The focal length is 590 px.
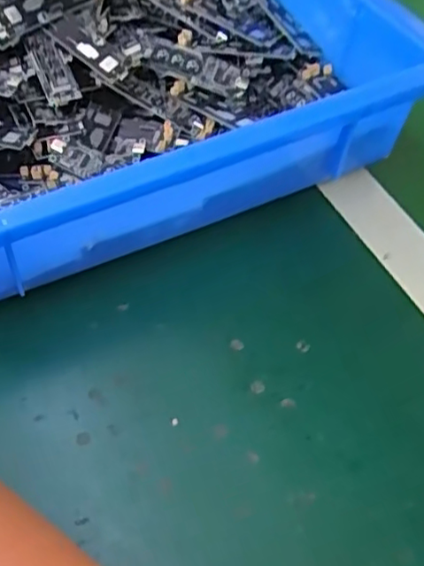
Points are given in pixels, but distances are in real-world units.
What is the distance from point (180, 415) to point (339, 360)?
101 mm

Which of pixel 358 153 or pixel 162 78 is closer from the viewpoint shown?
pixel 358 153

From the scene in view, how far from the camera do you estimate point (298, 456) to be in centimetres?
31.1

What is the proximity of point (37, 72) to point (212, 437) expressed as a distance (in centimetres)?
29.6

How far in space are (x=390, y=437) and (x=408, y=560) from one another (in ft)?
0.217

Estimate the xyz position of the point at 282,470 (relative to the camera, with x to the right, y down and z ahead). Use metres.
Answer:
(0.038, 0.100, 0.306)

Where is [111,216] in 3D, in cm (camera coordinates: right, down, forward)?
(-5.8, -3.6, 34.3)

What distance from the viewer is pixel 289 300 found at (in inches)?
15.05

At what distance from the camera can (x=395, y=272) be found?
0.403 m

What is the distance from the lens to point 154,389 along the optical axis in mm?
336

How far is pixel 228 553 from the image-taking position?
0.276 meters

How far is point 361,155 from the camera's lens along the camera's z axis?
43.6 cm

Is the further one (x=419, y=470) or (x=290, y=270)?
(x=290, y=270)

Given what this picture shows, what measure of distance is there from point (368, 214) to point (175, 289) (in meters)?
0.144

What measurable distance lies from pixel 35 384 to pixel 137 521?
0.336 feet

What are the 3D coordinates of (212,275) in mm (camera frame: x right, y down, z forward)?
(0, -3, 391)

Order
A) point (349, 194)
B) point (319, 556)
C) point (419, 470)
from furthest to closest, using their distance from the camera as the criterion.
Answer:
point (349, 194) → point (419, 470) → point (319, 556)

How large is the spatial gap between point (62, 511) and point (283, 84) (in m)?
0.355

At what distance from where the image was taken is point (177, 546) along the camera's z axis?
0.278 metres

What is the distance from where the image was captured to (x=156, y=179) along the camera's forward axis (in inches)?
13.17

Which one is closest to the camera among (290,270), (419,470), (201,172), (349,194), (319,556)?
(319,556)

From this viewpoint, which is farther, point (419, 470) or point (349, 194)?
point (349, 194)

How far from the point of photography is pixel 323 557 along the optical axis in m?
0.278
